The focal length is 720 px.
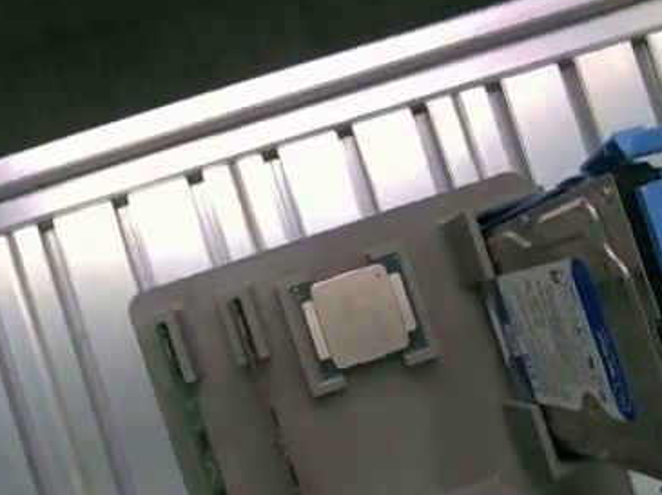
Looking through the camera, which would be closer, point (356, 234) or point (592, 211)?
point (592, 211)

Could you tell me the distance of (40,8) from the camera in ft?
4.082

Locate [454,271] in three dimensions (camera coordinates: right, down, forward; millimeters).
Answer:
(60, 12, 362)

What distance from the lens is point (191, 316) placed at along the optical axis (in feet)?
1.141

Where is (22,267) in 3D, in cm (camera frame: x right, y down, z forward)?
(-15.7, 1.0, 35.2)

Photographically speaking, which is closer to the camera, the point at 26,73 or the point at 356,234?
the point at 356,234

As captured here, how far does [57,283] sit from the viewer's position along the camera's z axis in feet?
1.161

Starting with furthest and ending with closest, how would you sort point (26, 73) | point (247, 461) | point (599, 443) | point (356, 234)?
point (26, 73) → point (356, 234) → point (247, 461) → point (599, 443)

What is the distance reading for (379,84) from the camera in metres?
0.382

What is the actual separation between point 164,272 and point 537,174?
0.197 metres

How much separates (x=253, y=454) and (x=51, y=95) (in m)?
1.050

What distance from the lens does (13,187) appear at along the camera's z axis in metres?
0.358

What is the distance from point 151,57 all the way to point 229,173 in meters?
0.960

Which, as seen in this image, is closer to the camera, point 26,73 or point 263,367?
point 263,367

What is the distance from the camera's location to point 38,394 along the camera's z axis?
343 millimetres

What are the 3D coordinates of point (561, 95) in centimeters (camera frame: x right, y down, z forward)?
(11.8, -7.7, 38.7)

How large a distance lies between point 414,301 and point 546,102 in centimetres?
12.9

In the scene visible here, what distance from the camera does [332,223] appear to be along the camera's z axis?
366 mm

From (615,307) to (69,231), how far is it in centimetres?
25.6

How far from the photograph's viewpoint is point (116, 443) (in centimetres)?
34.3

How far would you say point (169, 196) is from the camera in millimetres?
363

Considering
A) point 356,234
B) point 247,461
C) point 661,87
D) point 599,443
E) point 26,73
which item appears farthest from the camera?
point 26,73

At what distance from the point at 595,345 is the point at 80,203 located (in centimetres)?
24.9
